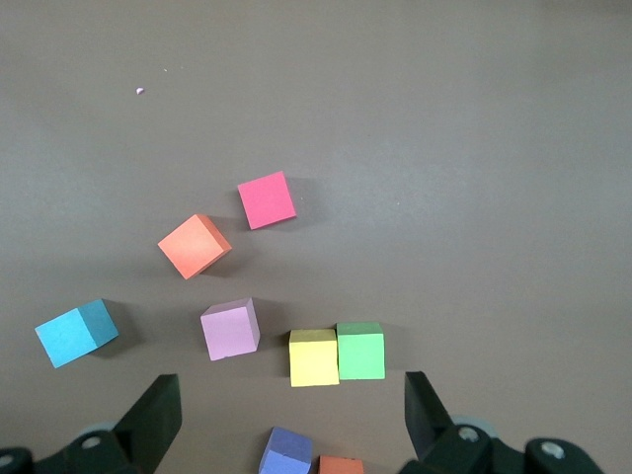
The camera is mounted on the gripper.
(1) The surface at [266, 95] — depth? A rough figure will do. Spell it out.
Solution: Fifty-three centimetres.
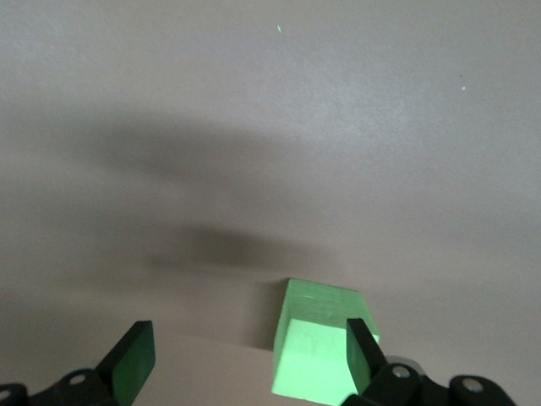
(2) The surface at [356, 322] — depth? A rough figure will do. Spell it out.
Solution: Fourteen centimetres.
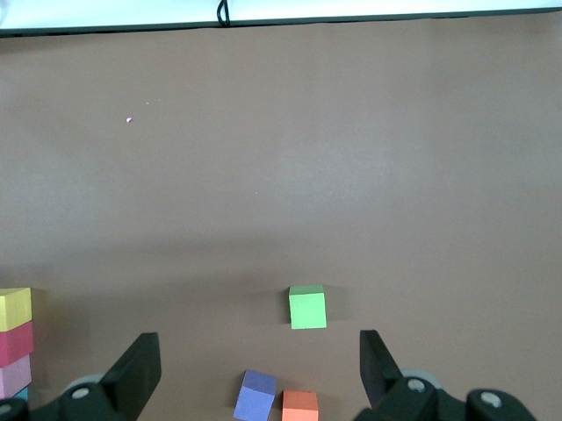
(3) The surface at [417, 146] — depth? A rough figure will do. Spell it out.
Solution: Sixty-two centimetres.
